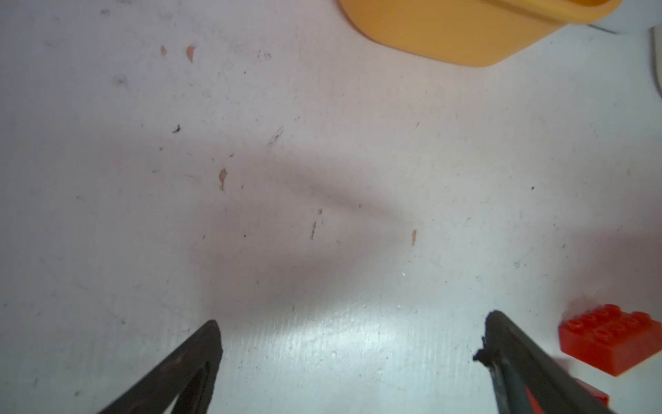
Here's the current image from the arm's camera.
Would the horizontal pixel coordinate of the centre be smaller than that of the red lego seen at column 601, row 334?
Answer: yes
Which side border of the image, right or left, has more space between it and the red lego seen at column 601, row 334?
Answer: left
